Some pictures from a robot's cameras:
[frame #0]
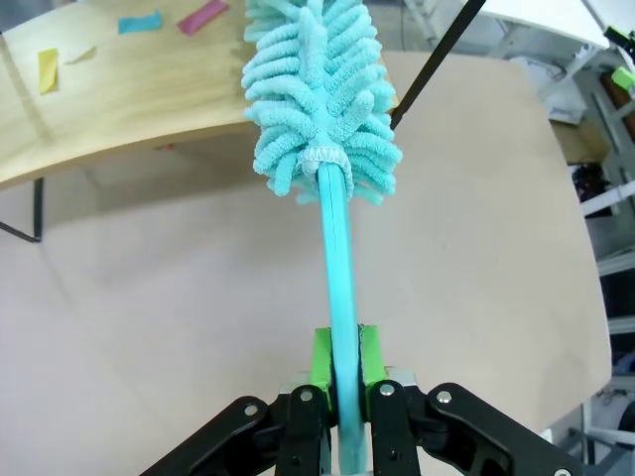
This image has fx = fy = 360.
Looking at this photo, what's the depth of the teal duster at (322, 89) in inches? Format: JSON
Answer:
{"estimate_in": 5.0}
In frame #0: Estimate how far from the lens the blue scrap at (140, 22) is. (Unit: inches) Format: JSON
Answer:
{"estimate_in": 9.8}
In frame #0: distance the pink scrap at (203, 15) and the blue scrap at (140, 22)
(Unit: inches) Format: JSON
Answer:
{"estimate_in": 2.3}
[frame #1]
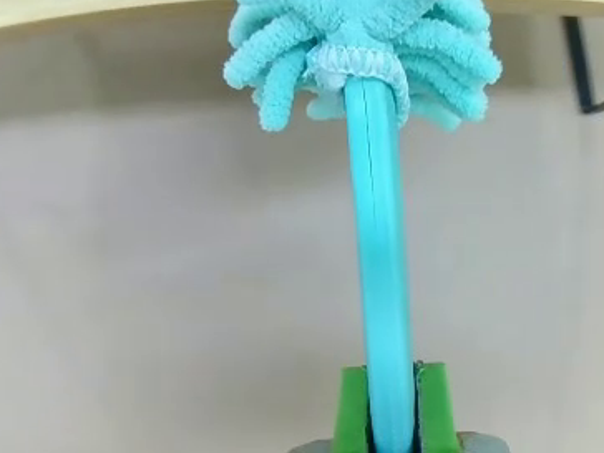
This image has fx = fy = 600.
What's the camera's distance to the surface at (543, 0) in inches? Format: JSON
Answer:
{"estimate_in": 7.4}
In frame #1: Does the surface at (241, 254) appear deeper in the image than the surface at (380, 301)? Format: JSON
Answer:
{"estimate": true}
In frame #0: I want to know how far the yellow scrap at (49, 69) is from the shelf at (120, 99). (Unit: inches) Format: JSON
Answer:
{"estimate_in": 3.8}
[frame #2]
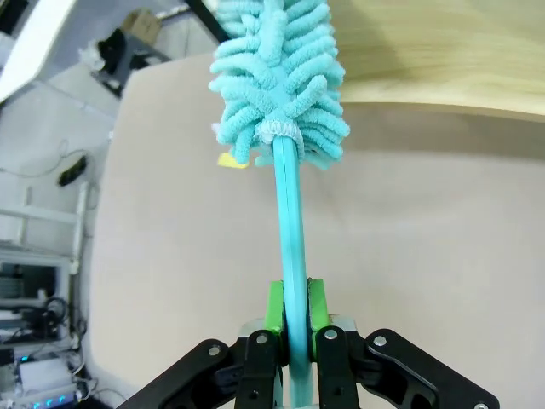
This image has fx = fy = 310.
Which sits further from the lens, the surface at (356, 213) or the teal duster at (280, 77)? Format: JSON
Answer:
{"estimate": "surface at (356, 213)"}
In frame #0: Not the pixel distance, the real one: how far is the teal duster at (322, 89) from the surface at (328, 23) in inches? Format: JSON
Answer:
{"estimate_in": 1.3}
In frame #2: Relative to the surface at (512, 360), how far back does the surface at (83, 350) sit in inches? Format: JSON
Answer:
{"estimate_in": 51.2}
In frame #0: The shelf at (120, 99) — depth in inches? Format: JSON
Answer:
{"estimate_in": 9.1}
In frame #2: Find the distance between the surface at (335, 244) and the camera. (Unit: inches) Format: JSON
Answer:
{"estimate_in": 15.0}
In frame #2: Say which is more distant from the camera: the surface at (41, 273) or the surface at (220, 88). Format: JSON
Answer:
{"estimate": "surface at (41, 273)"}
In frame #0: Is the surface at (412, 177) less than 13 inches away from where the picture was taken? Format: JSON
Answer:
{"estimate": false}
